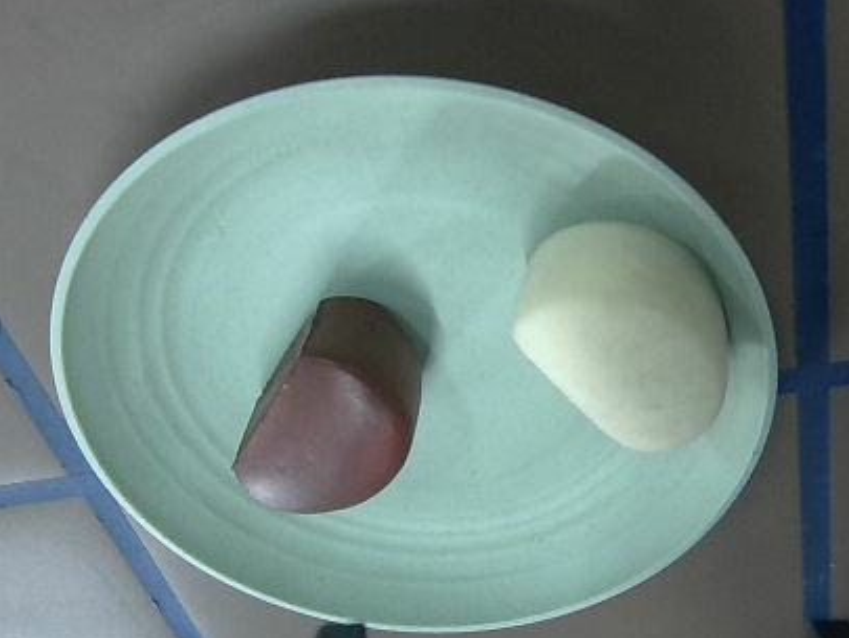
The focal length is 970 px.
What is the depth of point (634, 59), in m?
0.238
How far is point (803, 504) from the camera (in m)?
0.329
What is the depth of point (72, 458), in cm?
31.8
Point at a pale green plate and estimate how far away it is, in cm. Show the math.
Location: (409, 194)
Endpoints: (53, 354), (774, 354)
Apparent size = 774 - 53 = 721 px
Actual size ≈ 19.2 cm
Distance from the camera = focal length × actual size / apparent size = 970 × 19.2 / 721 = 25.8 cm
